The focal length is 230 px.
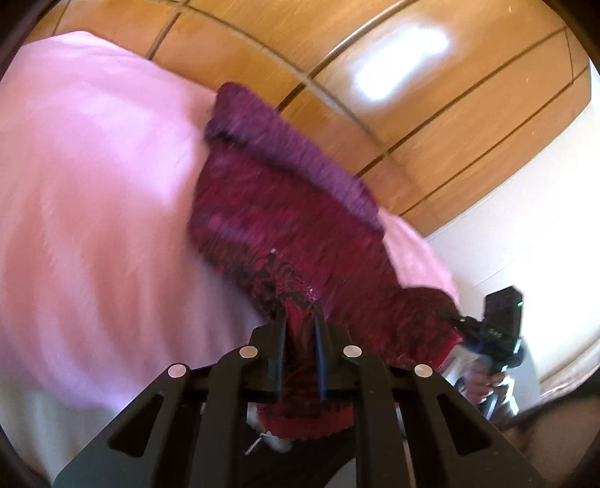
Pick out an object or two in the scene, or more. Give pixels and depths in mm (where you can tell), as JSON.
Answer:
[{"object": "red-and-purple knit garment", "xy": [278, 210], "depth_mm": 264}, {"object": "pink sheet", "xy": [94, 180]}]

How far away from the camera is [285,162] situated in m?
0.310

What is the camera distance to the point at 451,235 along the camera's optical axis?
4.316 ft

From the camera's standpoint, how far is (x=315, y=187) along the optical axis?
0.348 meters

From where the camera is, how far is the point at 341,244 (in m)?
0.312

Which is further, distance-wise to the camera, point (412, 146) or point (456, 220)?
point (456, 220)

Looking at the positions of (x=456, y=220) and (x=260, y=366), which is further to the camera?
(x=456, y=220)

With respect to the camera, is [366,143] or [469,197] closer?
[366,143]

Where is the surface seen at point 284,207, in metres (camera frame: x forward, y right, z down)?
(0.275, -0.017, -0.049)

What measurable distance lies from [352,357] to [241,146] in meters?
0.281

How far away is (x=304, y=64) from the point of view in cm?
44.0

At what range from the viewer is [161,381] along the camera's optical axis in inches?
2.25

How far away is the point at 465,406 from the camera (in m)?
0.043

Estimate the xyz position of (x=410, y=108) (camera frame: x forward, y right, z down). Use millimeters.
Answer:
(567, 353, -439)

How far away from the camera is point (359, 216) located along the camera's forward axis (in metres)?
0.393

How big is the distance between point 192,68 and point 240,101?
0.953 ft

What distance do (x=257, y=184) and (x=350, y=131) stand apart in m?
0.513

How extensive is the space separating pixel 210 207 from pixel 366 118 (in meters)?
0.606
